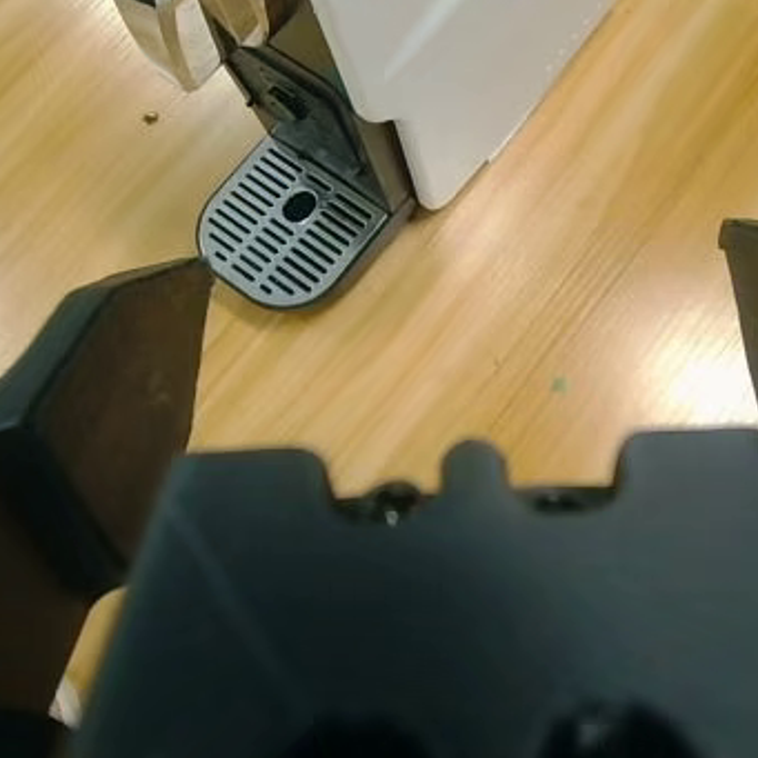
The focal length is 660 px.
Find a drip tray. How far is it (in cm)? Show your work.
Pixel: (285, 230)
Edges: (240, 290), (327, 174)
Span in pixels = sqrt((327 - 240)^2 + (290 - 174)^2) = 145 px
Physical span ≈ 7.3 cm
Depth = focal length * physical span / span in pixels = 660 * 7.3 / 145 = 33.2 cm
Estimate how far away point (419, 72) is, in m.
0.250
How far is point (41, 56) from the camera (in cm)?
40.8
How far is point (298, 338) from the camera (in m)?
0.340
